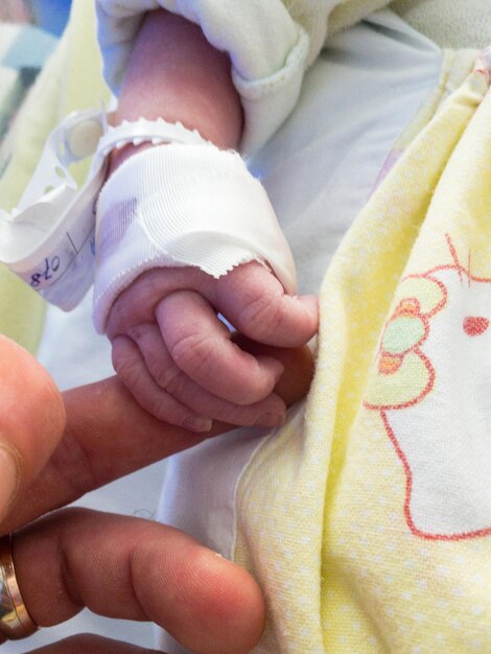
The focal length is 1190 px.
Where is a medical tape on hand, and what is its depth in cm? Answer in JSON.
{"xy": [184, 219], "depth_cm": 22.8}
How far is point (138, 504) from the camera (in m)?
0.28
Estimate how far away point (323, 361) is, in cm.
22.3
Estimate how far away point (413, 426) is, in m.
0.21
